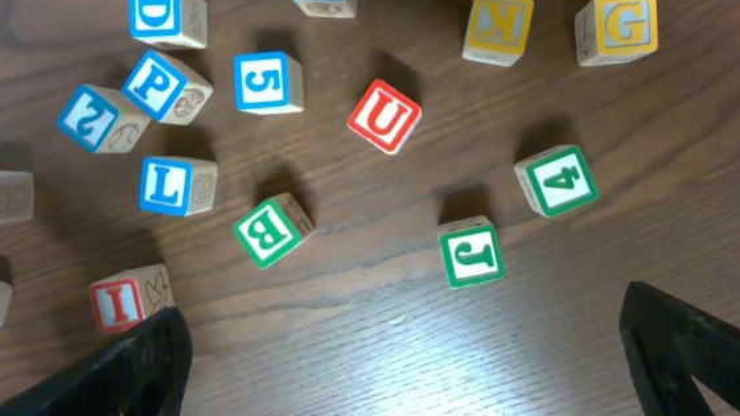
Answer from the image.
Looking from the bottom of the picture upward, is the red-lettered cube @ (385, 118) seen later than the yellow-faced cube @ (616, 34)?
no

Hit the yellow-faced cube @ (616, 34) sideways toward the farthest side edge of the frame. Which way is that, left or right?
left

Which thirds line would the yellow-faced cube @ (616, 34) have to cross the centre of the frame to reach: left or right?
left

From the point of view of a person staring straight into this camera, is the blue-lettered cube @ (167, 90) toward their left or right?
right

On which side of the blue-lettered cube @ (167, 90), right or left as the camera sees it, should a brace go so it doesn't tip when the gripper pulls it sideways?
right

